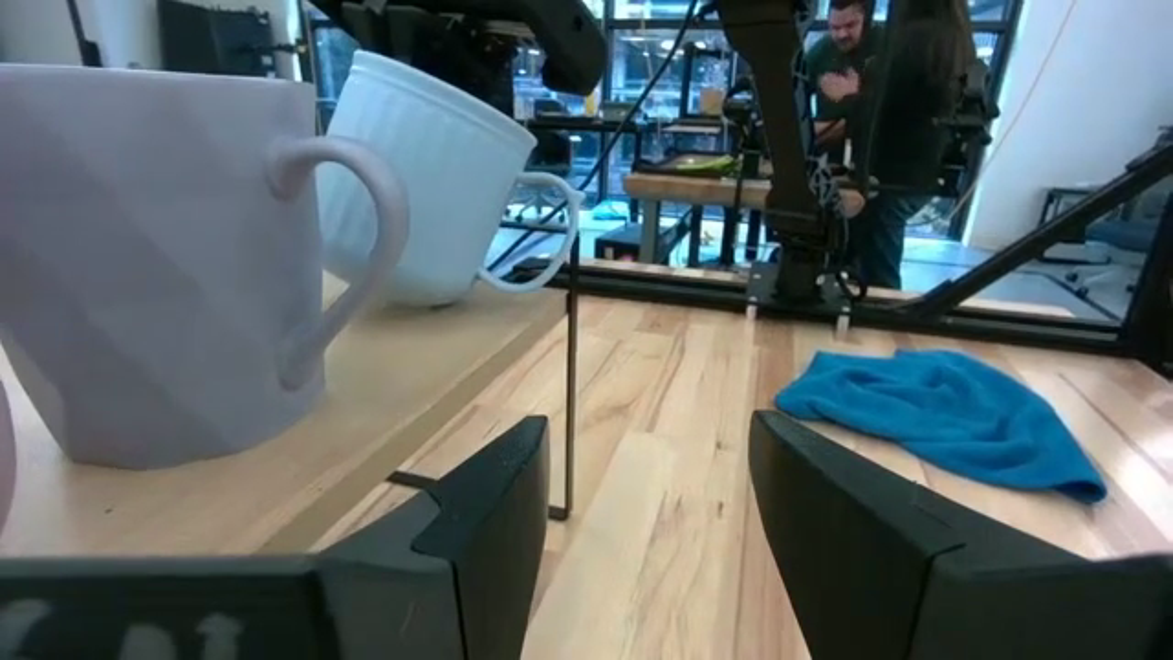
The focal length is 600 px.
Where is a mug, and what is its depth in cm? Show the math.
Position in the image: (169, 330)
Endpoints: (203, 76), (203, 457)
Size in the image = 457 - 76 = 381 px
Real size: about 9.9 cm
Distance from the camera = focal length * real size / size in the image = 600 * 9.9 / 381 = 15.6 cm
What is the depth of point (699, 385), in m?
0.555
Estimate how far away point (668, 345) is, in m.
0.640
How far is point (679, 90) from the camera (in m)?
3.650
